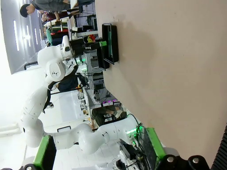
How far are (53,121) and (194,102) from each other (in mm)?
3928

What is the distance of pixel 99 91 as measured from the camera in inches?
129.55

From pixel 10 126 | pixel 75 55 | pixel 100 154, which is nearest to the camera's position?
pixel 75 55

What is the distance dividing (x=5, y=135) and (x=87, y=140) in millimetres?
4701

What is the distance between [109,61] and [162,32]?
448 mm

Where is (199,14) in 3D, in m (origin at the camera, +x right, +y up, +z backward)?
(0.169, 0.140, -0.266)

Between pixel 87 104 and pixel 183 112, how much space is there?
2.332 meters

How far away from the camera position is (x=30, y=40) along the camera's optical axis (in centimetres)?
588.5

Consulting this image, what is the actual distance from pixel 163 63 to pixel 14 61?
479.3 centimetres

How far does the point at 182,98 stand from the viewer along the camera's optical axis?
372 millimetres

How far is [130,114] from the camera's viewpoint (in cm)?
111.7

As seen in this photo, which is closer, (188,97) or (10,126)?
(188,97)

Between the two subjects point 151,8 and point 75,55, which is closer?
point 151,8

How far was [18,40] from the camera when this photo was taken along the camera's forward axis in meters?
4.514

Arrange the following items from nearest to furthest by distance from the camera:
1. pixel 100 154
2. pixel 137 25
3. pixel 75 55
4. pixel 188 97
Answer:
1. pixel 188 97
2. pixel 137 25
3. pixel 75 55
4. pixel 100 154

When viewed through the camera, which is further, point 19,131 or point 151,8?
point 19,131

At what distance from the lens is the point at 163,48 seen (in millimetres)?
407

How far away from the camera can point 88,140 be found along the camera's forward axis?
897mm

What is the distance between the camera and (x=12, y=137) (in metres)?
4.060

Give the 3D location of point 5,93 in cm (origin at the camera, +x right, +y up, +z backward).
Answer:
(-304.0, -20.4, -383.1)

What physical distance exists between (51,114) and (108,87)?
314.5 cm

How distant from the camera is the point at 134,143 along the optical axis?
1.013m

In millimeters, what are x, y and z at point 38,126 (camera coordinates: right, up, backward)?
(-427, -233, -827)
